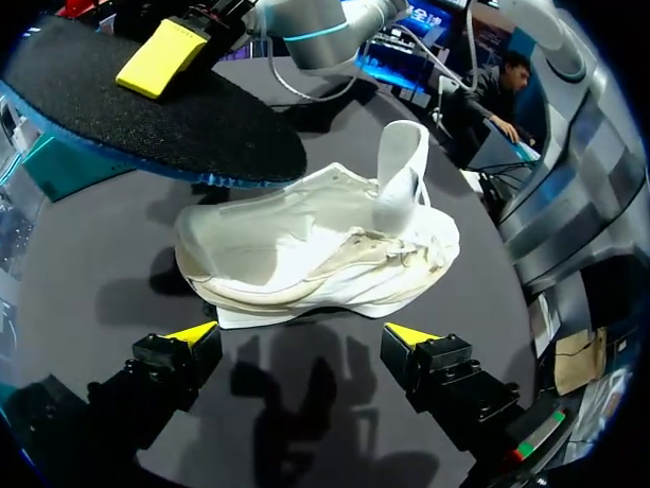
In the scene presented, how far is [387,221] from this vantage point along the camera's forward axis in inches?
4.97

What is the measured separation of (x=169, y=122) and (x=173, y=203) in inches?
9.48

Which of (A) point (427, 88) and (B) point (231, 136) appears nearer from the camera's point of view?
(B) point (231, 136)

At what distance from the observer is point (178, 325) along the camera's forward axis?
182mm

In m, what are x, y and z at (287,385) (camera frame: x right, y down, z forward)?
(-0.033, 0.131, 0.177)

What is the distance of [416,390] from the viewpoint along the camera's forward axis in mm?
67

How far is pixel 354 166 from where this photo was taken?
0.334m

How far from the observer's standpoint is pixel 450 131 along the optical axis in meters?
1.251

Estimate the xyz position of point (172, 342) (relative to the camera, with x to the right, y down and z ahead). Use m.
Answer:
(-0.055, 0.036, 0.062)

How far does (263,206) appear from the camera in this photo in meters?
0.159

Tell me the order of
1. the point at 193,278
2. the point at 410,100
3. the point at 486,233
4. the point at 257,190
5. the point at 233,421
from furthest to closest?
1. the point at 410,100
2. the point at 486,233
3. the point at 257,190
4. the point at 233,421
5. the point at 193,278

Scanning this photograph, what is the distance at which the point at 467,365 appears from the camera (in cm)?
6.1

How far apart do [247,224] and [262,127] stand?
0.077m

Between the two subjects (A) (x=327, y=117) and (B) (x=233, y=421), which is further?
(A) (x=327, y=117)

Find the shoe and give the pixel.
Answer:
(319,258)

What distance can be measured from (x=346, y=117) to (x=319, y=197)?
34.1 centimetres

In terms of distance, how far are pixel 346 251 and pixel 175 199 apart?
0.833 ft

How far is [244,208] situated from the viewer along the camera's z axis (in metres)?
0.154
